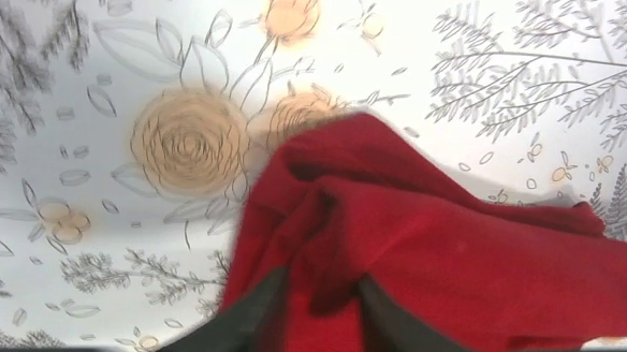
Q: does the gripper's pointing line pass within 0.01 metres of the red cloth at pixel <347, 204>
a. Yes b. No
A: b
Q: find the forward offset of the red cloth at pixel <347, 204> from the fingertips along the approach axis
a. 0.02 metres b. 0.04 metres c. 0.08 metres
A: a
